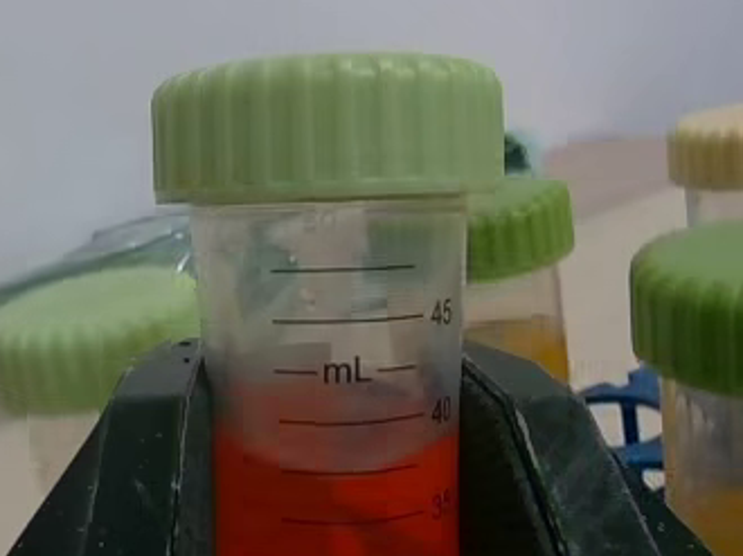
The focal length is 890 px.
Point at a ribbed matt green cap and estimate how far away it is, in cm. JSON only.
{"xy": [284, 129], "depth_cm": 7.6}
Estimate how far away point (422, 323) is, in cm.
8.4
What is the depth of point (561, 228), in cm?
16.5
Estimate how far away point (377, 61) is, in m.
0.08
